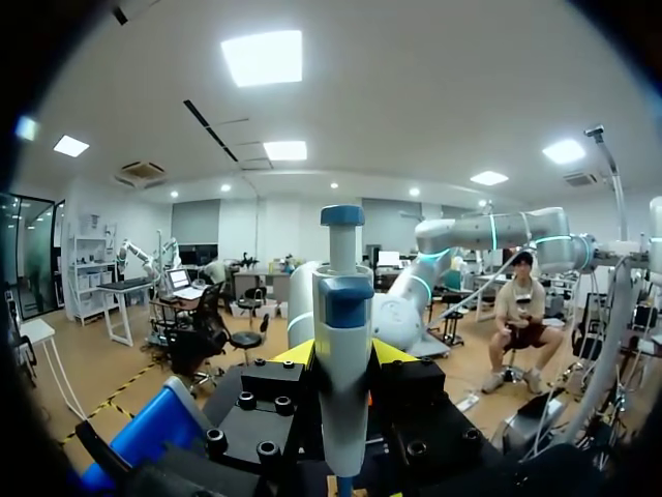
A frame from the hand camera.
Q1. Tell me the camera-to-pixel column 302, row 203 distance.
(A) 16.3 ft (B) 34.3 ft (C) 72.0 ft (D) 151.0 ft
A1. (A)

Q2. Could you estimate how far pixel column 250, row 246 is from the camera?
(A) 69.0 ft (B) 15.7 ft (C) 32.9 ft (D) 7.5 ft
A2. (B)

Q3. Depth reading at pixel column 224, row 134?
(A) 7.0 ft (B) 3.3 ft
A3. (A)

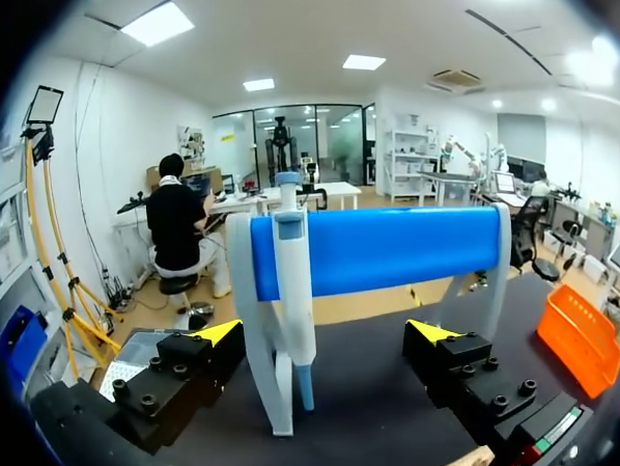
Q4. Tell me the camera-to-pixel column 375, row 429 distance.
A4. 0.6 ft

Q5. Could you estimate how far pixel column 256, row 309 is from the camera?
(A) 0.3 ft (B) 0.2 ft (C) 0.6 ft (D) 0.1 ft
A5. (C)

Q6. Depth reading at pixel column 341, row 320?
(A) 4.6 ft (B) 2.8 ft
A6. (A)

